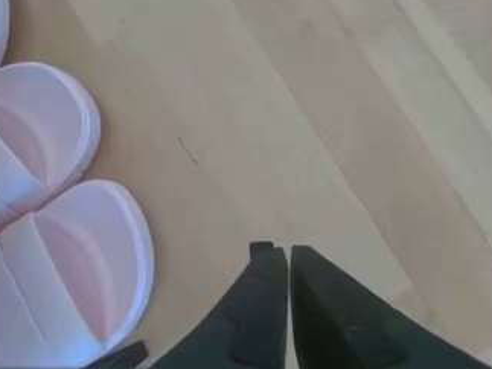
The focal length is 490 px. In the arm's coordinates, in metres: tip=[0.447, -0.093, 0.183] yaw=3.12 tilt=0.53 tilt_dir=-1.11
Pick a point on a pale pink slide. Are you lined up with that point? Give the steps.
Pale pink slide: pixel (44, 288)
Spot straight below the gripper: (348, 253)
Error right in the image ≈ -0.169 m
Error up in the image ≈ -0.021 m
Image right, in the arm's axes = (cos(yaw), sin(yaw)) = (cos(3.12), sin(3.12)) = (-1.000, 0.022)
Image up, in the arm's axes = (-sin(yaw), cos(yaw)) = (-0.022, -1.000)
Move = error right · image right + error up · image up = -0.169 · (-1.000, 0.022) + (-0.021) · (-0.022, -1.000) = (0.169, 0.017) m
Goal = tip + move = (0.447, -0.093) + (0.169, 0.017) = (0.616, -0.076) m
Distance to move = √(0.169² + 0.017²) = 0.170 m
Lined up (within 0.02 m)? 0.170 ≥ 0.02, so no
